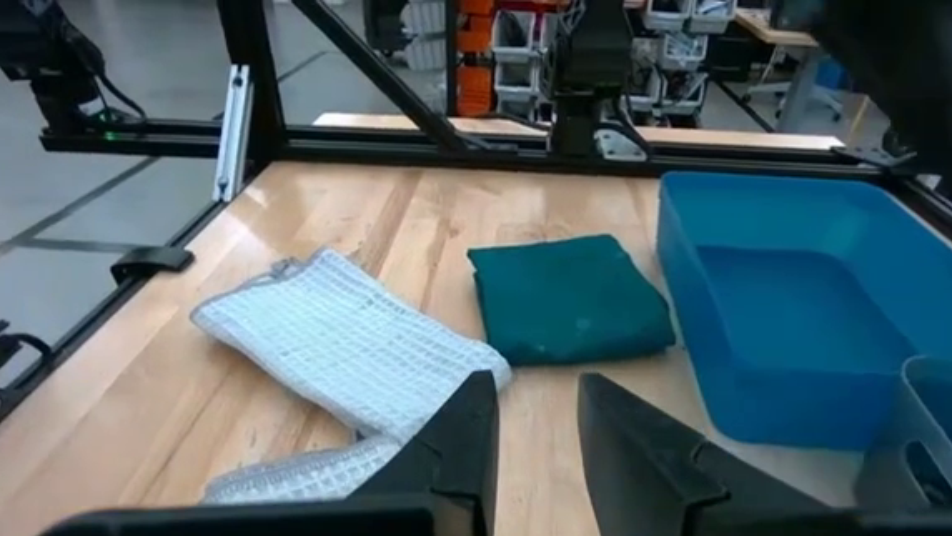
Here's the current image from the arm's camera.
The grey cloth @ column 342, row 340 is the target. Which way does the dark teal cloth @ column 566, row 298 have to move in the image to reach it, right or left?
Left.
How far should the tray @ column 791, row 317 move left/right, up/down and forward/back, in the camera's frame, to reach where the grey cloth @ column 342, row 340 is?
Left by 33.3 centimetres, down by 1.3 centimetres and back by 6.5 centimetres.
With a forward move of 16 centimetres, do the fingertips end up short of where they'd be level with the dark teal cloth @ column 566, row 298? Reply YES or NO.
YES.
